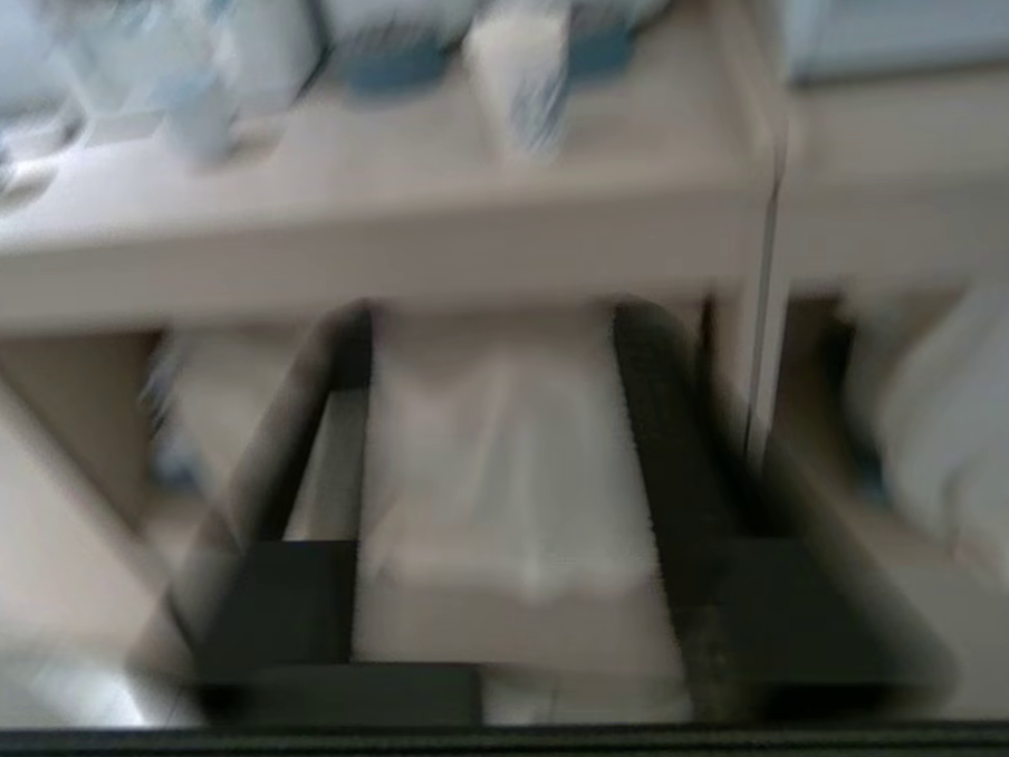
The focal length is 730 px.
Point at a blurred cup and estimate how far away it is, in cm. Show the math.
Pixel: (522, 76)
Opposite edges: (470, 75), (567, 80)
Size in pixels = √((567 - 470)² + (80 - 75)²) = 97 px
Actual size ≈ 7.3 cm
Distance from the camera = focal length × actual size / size in pixels = 730 × 7.3 / 97 = 54.9 cm
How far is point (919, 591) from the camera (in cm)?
79.8
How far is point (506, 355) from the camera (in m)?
0.830
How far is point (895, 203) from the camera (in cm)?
49.9
